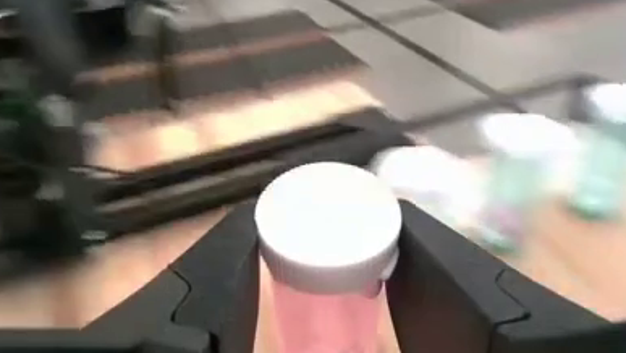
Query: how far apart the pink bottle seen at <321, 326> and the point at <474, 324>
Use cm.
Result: Around 3.5 centimeters.
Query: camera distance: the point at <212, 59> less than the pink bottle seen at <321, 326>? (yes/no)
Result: No
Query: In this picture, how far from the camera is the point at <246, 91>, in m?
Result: About 2.405 meters.
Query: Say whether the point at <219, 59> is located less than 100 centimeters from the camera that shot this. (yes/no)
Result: No
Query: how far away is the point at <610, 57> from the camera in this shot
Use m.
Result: Roughly 2.603 meters from the viewpoint.
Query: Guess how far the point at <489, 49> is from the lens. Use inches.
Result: 106.2 inches, roughly.
